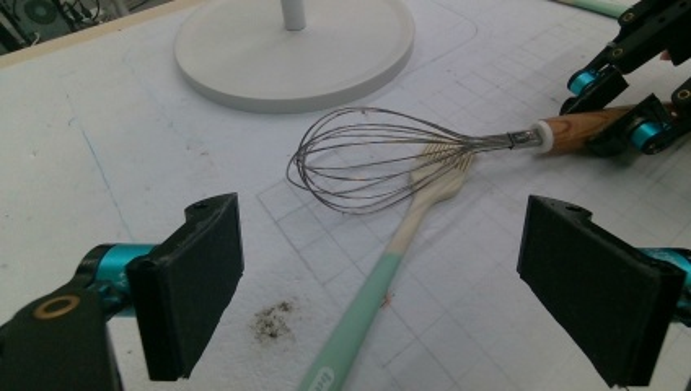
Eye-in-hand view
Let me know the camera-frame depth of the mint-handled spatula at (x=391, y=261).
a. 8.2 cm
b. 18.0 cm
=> b. 18.0 cm
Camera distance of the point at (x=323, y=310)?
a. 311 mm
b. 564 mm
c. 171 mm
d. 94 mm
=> c. 171 mm
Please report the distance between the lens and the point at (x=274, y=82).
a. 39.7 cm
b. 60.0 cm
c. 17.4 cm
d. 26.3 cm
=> d. 26.3 cm
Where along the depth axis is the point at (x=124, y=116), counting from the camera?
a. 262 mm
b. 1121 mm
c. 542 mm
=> a. 262 mm
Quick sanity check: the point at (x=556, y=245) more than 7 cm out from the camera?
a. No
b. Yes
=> b. Yes
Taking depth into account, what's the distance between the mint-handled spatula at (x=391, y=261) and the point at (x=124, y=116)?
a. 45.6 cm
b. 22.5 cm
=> b. 22.5 cm
